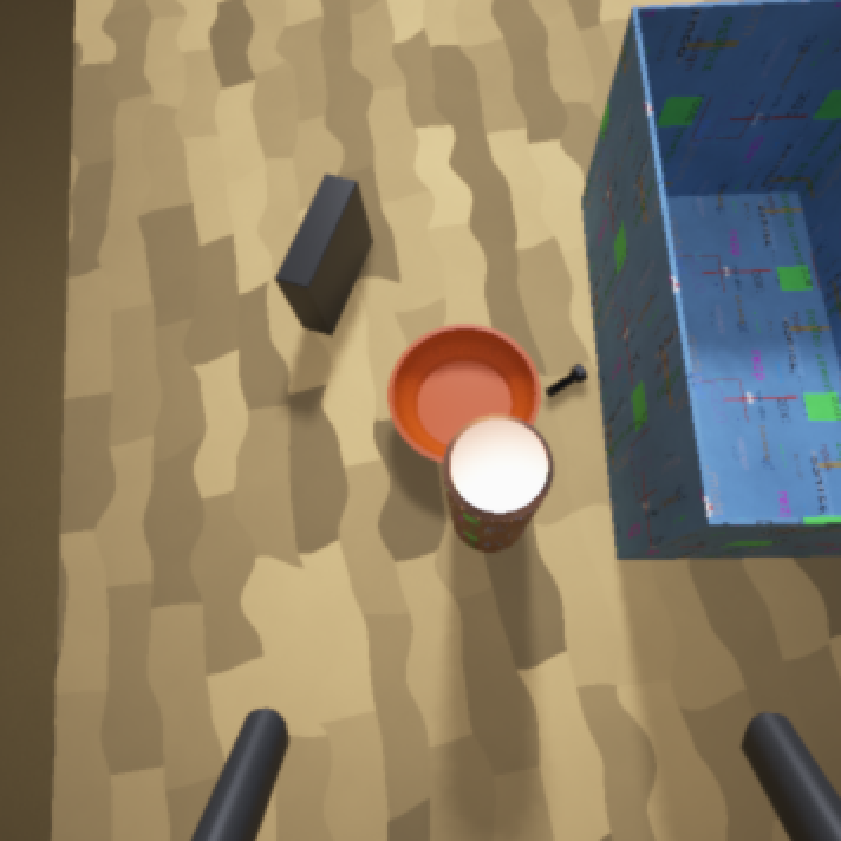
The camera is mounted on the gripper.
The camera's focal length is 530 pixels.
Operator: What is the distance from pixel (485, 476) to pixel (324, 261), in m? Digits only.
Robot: 0.22
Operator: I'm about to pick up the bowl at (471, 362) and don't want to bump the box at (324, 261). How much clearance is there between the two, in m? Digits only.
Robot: 0.07
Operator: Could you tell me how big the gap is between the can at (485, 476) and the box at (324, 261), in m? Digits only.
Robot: 0.16
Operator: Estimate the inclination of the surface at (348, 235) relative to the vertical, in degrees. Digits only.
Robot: 1
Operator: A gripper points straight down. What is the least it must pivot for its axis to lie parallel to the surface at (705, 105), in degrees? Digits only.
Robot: 0
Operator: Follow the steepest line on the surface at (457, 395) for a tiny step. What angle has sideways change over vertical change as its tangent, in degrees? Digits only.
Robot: 90
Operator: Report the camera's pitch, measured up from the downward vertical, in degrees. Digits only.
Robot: 22
